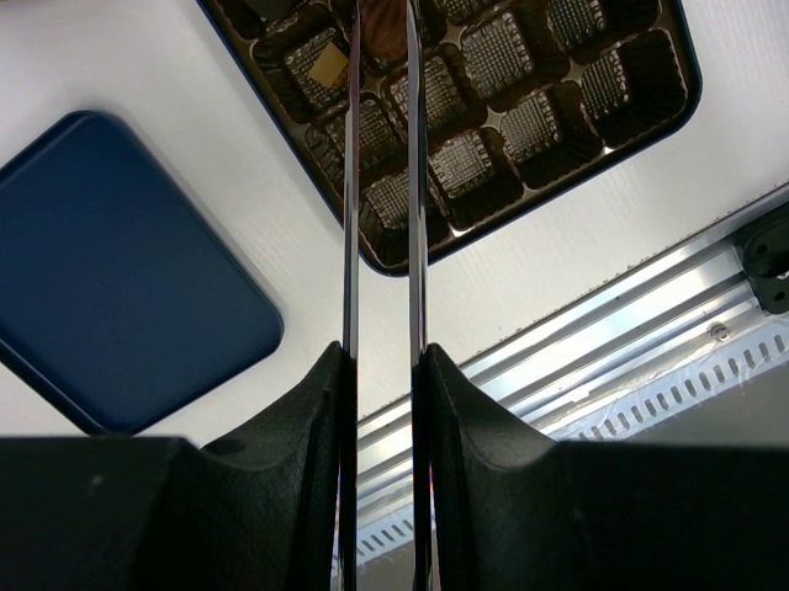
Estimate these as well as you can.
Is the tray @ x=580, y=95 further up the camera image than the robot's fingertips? yes
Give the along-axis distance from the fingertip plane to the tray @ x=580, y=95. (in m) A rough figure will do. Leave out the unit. 0.14
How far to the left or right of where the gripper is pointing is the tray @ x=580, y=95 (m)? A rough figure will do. right 0.09
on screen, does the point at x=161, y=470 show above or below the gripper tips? below
